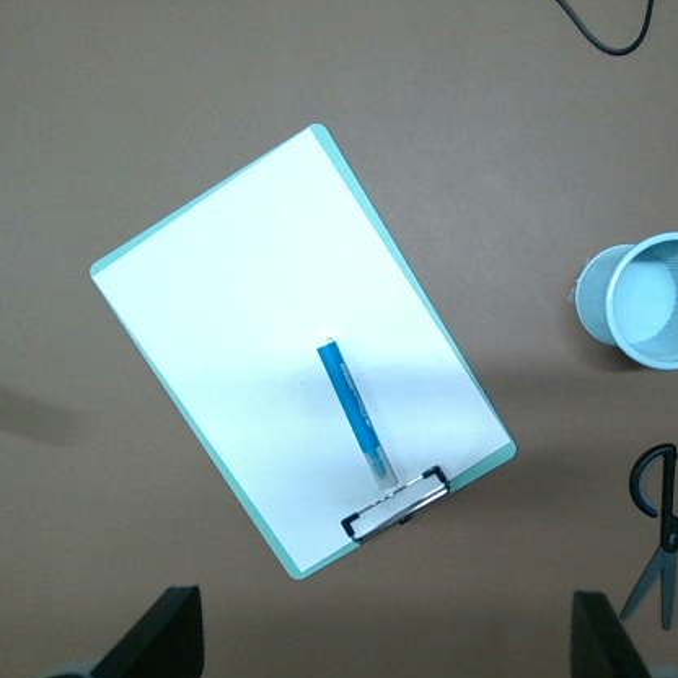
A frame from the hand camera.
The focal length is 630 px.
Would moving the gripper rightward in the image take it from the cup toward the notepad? No.
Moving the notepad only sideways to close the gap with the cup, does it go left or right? Right.
